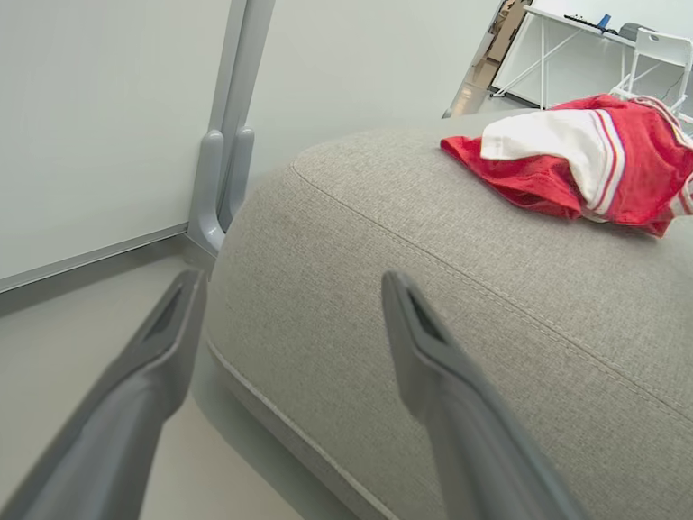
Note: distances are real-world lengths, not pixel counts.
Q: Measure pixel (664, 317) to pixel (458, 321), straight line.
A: 14.1 cm
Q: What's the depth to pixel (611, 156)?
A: 38.8 cm
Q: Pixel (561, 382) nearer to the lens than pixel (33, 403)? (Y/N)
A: Y
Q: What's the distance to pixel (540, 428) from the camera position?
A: 29.9 cm
